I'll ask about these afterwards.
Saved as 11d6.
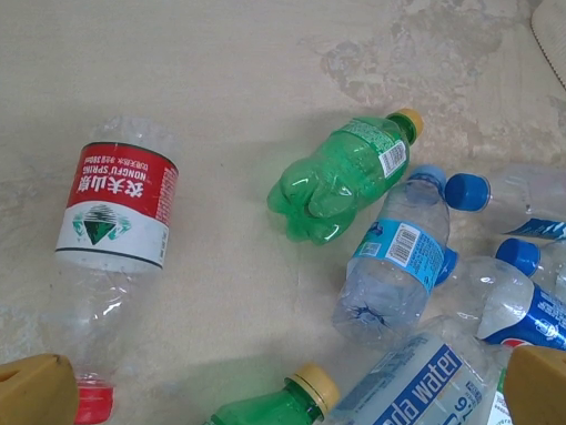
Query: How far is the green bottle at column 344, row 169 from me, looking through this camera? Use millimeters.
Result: Its depth is about 296 mm.
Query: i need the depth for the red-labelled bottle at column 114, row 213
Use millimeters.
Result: I'd estimate 235 mm.
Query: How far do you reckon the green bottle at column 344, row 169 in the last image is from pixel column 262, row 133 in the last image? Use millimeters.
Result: Roughly 98 mm.
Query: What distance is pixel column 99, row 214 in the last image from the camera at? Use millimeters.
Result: Pixel column 99, row 214 in the last image sits about 231 mm away.
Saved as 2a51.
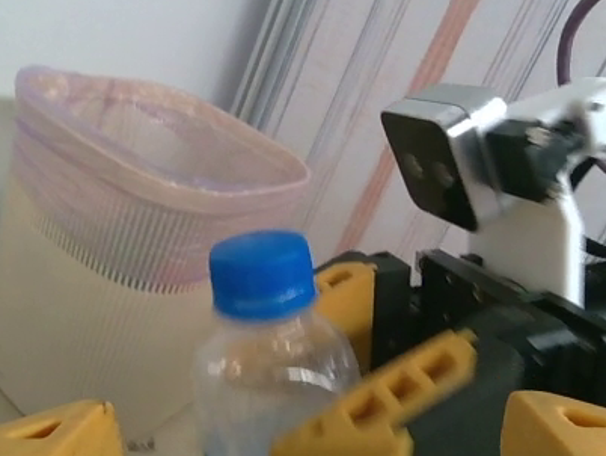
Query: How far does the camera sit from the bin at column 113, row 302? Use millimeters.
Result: Its depth is about 484 mm.
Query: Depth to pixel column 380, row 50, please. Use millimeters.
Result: Pixel column 380, row 50 sits about 829 mm away.
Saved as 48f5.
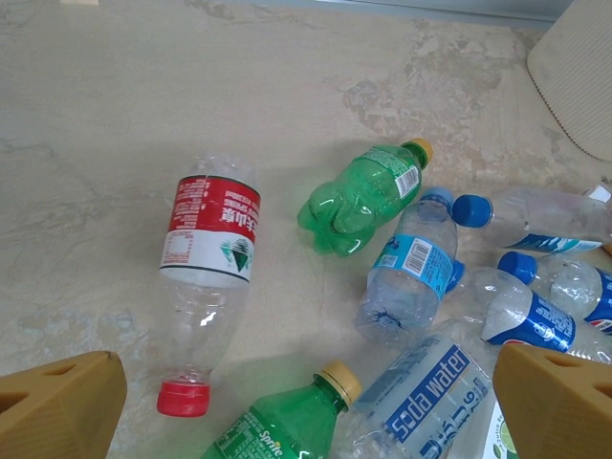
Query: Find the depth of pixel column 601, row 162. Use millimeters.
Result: Somewhere near 479 mm.
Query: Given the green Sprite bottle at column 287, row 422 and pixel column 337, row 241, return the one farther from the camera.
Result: The farther one is pixel column 337, row 241.
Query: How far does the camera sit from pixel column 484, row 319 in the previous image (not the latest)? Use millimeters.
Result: 174 mm or so.
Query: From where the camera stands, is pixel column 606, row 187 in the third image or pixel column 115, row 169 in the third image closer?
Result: That's pixel column 115, row 169 in the third image.
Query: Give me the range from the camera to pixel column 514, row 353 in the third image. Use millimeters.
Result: Roughly 84 mm.
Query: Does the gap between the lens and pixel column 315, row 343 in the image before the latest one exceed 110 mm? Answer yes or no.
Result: yes
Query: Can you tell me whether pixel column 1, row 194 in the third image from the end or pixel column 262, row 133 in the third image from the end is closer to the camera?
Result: Pixel column 1, row 194 in the third image from the end sits closer.
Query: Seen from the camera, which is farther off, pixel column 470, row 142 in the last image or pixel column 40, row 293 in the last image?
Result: Pixel column 470, row 142 in the last image is farther.
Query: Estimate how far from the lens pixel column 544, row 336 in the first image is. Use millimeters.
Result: The camera is 301 mm from pixel column 544, row 336 in the first image.
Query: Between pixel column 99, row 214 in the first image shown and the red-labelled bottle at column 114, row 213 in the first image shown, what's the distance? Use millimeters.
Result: ~8 mm
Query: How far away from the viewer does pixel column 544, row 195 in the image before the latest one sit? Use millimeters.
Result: 175 mm or so.
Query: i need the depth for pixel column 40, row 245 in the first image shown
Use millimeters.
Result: About 285 mm.
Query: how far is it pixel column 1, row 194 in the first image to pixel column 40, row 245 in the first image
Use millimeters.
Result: approx 46 mm
